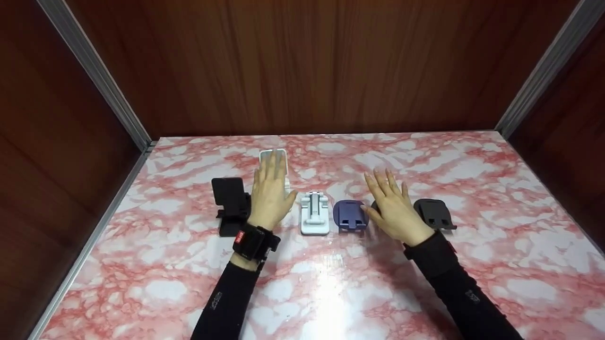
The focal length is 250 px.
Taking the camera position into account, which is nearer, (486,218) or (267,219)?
(267,219)

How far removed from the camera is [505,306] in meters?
0.461

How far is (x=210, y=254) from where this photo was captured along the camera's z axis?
552 mm

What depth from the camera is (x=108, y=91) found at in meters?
0.690

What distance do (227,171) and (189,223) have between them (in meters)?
0.181

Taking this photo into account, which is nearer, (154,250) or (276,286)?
(276,286)

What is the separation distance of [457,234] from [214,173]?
24.99 inches

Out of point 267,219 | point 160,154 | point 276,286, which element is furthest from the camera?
point 160,154

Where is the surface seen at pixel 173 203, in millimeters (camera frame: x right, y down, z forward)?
(-324, 83, 649)

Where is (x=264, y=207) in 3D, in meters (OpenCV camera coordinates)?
(-0.060, 0.064, 0.449)

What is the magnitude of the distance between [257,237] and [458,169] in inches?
23.23

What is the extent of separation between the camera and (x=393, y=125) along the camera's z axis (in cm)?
80.7

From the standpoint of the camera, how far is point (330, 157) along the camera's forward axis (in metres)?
0.739

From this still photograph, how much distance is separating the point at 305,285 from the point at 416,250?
0.223 meters

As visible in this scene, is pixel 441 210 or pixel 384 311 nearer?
pixel 384 311

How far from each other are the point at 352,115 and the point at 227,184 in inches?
17.97

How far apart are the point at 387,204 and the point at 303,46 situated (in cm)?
44.6

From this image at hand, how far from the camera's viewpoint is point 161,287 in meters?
0.506

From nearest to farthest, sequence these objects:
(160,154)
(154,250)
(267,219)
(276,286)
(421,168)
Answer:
(267,219)
(276,286)
(154,250)
(421,168)
(160,154)

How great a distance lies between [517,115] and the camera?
0.762 m

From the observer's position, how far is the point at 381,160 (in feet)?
2.380

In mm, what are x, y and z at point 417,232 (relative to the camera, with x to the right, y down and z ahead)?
(199, 100, 412)

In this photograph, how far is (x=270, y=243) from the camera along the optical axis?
43.5cm
